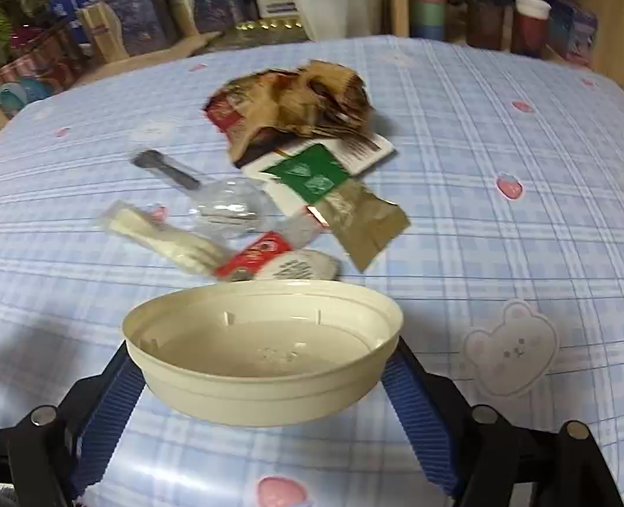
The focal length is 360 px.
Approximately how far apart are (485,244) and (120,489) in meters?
0.279

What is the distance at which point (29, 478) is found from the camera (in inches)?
1.70

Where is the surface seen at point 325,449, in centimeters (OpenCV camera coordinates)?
(0.9, 9.9, 16.3)

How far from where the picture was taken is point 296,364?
112 mm

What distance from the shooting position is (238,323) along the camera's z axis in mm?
131

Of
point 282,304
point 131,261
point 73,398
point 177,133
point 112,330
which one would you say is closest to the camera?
point 73,398

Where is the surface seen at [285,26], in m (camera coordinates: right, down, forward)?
(-0.042, -0.468, 0.636)

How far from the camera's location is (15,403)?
0.175 metres

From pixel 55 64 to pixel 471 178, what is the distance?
2.835 ft

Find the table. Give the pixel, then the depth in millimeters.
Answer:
(557, 203), 249 millimeters

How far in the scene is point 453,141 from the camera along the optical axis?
11.93 inches

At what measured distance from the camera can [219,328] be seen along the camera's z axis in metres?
0.127

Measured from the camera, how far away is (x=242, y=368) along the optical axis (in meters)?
0.111

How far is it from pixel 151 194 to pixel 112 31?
636mm

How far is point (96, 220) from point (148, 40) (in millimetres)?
594

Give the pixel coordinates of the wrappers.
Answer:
(293, 104)

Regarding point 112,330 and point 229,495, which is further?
point 112,330

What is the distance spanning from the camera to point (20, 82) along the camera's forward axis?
21.28 inches
